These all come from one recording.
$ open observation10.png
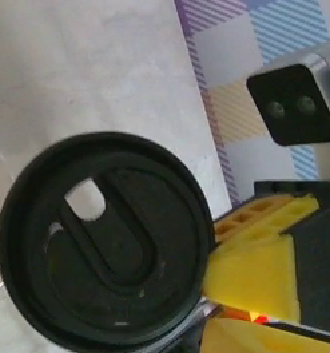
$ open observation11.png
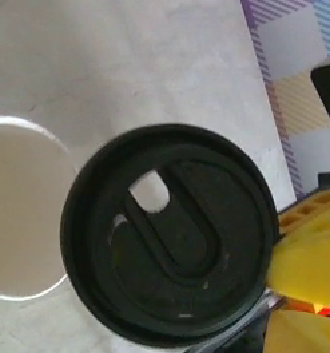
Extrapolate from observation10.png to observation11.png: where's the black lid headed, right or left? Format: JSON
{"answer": "right"}
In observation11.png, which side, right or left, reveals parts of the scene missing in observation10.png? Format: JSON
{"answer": "left"}
